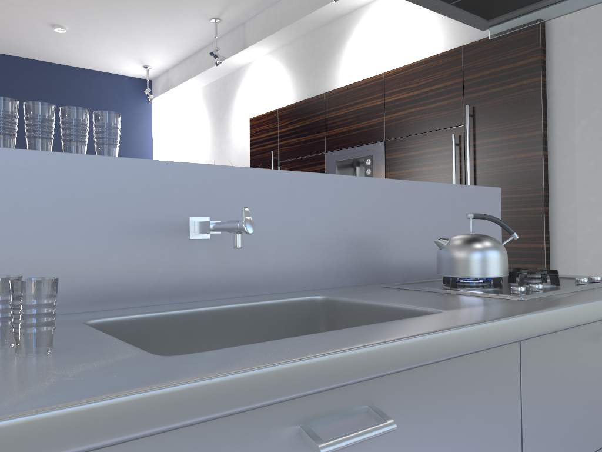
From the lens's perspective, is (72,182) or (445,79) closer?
(72,182)

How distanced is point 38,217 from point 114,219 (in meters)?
0.18

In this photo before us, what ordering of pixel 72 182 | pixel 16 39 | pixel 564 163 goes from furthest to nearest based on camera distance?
pixel 16 39
pixel 564 163
pixel 72 182

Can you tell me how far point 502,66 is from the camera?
3670mm

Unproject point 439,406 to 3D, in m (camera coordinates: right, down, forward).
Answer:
(0.27, 0.35, 1.01)

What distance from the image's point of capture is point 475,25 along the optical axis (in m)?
2.36

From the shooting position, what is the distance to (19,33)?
6153mm

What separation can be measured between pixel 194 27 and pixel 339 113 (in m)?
2.25

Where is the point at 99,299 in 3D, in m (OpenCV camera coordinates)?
(-0.51, 0.18, 1.31)

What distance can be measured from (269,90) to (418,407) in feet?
17.9

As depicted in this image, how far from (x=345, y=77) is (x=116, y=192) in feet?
13.2

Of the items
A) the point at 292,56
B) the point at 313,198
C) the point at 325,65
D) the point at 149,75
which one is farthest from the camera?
the point at 149,75

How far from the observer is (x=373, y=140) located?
15.3ft

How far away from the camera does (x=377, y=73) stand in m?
4.71

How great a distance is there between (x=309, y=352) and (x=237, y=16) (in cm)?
559

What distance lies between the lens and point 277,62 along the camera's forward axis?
5.94 metres

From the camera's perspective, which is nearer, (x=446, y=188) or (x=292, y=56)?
(x=446, y=188)

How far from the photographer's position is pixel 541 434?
1245 millimetres

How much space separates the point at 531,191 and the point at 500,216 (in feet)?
4.13

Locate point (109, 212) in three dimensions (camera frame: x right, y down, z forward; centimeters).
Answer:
(-49, -3, 133)

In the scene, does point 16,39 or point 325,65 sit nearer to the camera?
point 325,65

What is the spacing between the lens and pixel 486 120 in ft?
12.4

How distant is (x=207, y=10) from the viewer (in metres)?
5.58
